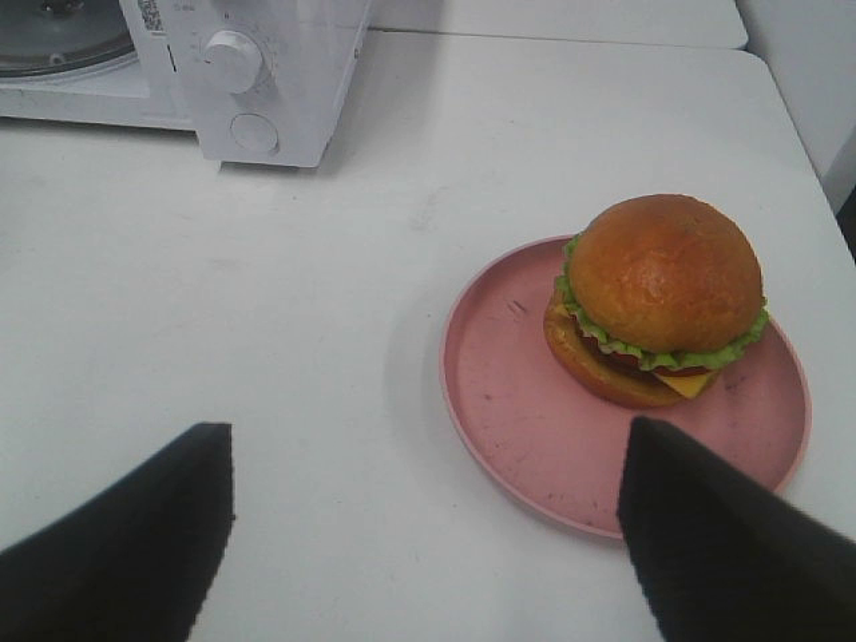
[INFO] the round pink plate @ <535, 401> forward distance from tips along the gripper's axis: 250 millimetres.
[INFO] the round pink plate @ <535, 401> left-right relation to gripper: Right.
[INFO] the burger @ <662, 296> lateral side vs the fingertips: Right.
